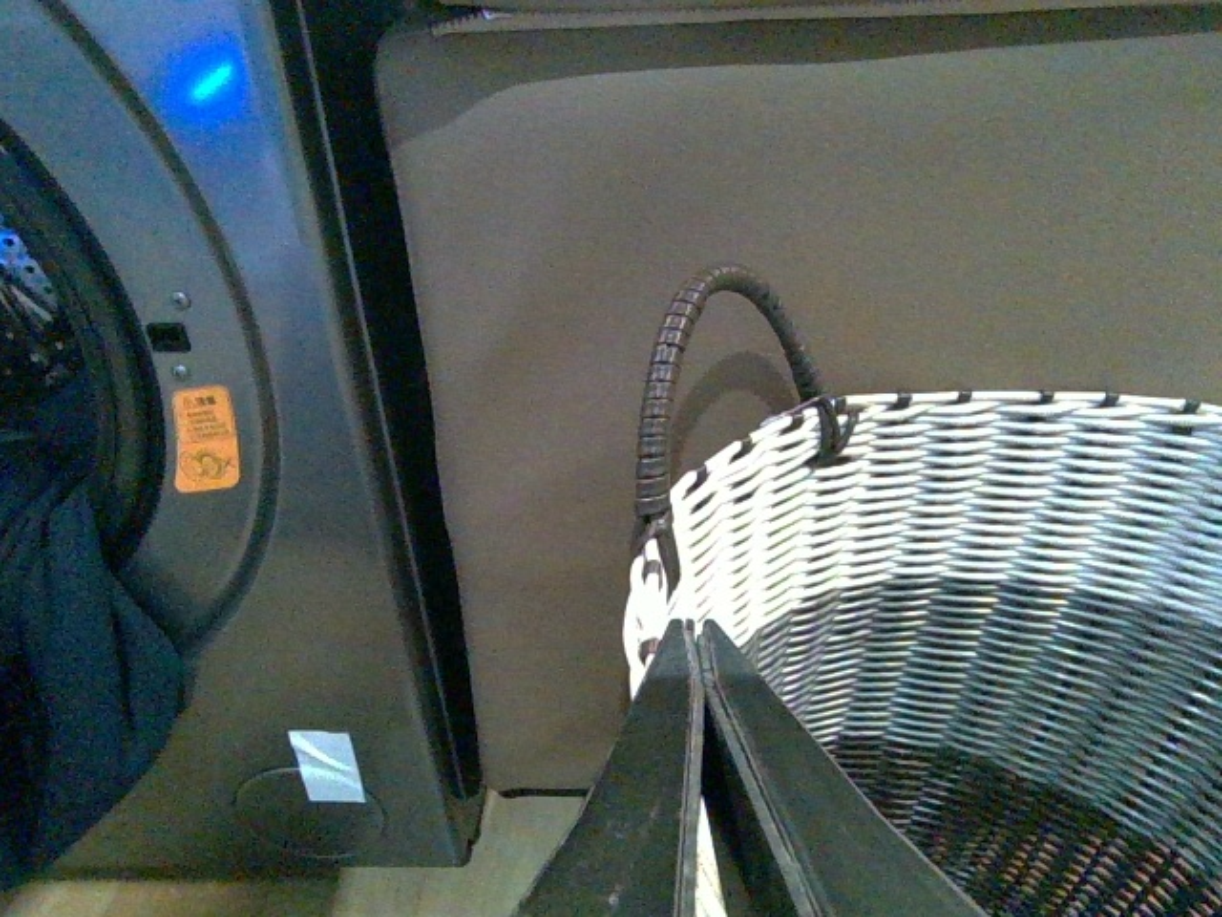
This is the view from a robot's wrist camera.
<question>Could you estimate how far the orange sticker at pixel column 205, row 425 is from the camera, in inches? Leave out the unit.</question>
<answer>16.1</answer>
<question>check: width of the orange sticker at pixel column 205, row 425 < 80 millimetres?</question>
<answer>Yes.</answer>
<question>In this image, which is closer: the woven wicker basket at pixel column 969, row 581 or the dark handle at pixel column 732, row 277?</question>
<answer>dark handle</answer>
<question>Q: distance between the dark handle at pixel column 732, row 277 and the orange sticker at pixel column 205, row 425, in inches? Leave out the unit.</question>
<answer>11.4</answer>
